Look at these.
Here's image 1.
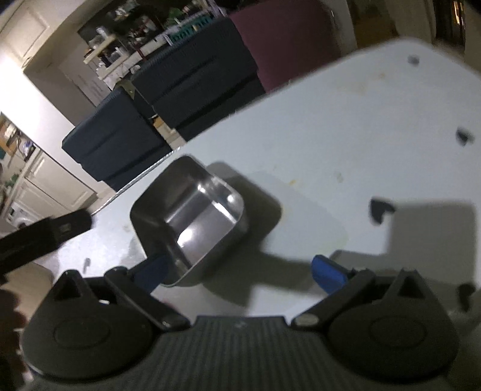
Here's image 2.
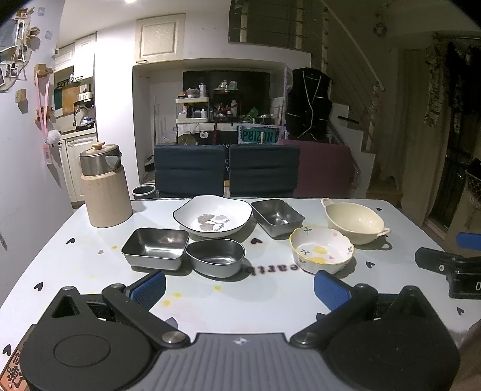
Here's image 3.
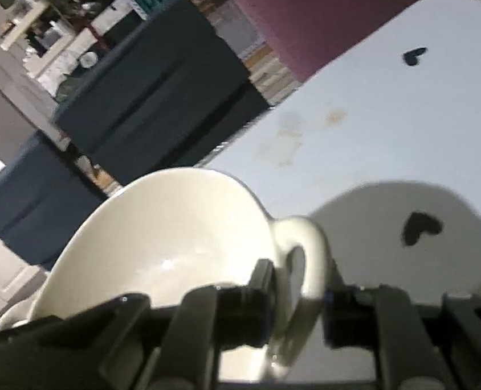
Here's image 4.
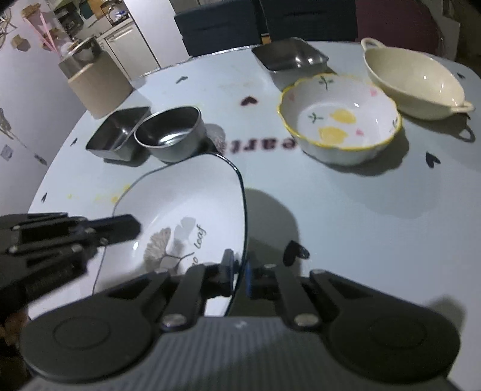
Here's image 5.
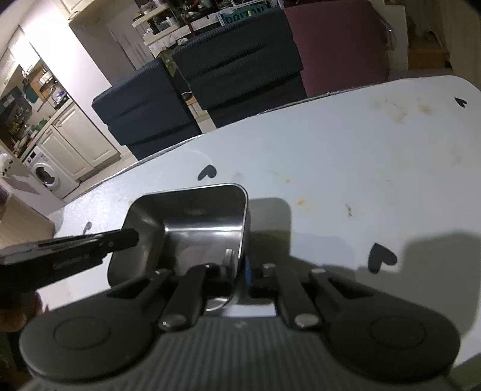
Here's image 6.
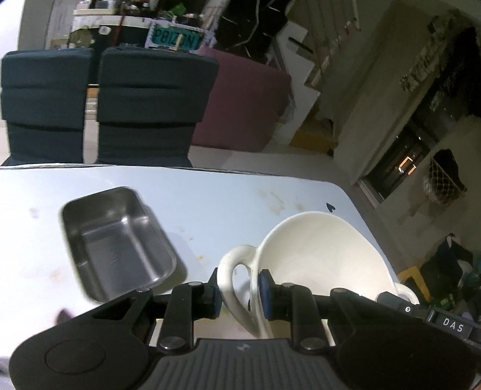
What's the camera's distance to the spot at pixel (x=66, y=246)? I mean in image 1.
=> 356 millimeters.
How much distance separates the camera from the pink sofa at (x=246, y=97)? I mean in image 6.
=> Estimated at 1568 millimeters.
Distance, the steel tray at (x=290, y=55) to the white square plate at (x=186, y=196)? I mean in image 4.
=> Looks like 340 millimeters.
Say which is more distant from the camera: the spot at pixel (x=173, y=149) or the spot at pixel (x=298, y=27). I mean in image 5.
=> The more distant is the spot at pixel (x=298, y=27).
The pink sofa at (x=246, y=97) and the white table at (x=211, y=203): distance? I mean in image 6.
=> Approximately 1395 millimeters.
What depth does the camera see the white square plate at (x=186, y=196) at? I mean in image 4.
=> Approximately 197 millimeters.
